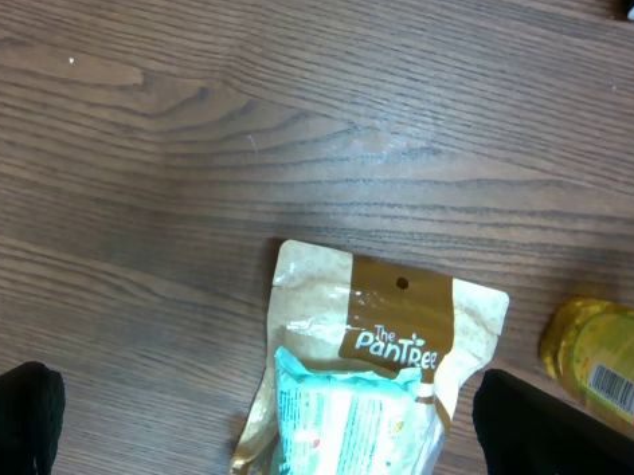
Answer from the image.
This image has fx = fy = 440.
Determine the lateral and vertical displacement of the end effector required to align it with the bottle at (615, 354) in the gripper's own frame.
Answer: 0.186 m right, 0.085 m down
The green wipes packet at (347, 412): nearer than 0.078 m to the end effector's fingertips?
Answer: nope
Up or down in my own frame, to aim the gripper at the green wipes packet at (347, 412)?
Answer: down
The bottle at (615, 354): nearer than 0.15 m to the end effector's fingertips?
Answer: nope
